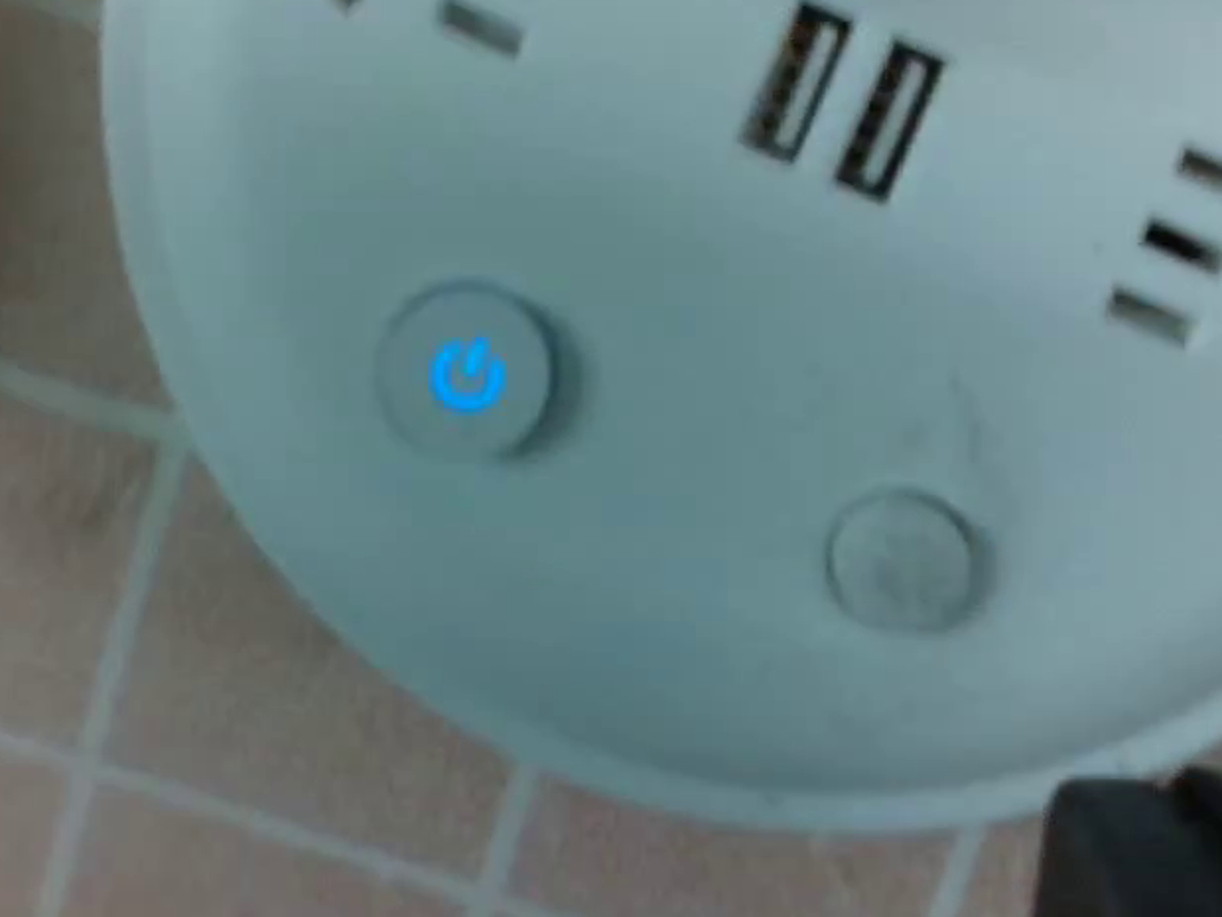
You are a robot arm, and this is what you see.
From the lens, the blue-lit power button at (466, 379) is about 0.163 m away.
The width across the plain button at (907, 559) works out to 0.015 m.
